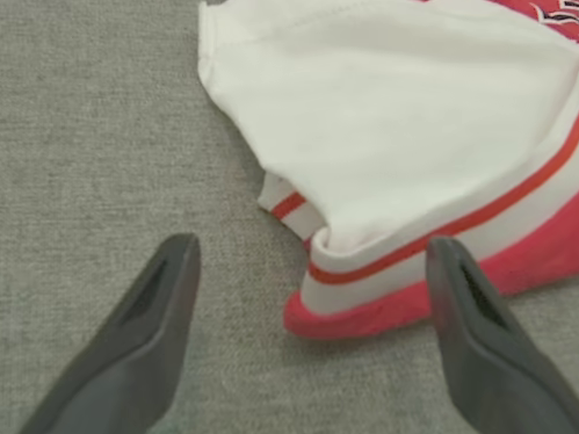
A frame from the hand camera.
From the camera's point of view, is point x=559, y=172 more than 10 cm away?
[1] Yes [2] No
1
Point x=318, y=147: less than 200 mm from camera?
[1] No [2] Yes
2
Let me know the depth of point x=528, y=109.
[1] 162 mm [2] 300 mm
1
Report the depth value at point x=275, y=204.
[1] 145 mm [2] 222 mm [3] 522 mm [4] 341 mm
1
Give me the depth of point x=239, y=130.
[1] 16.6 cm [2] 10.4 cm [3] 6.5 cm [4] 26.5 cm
1
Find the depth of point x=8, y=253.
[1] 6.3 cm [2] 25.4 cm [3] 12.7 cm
3
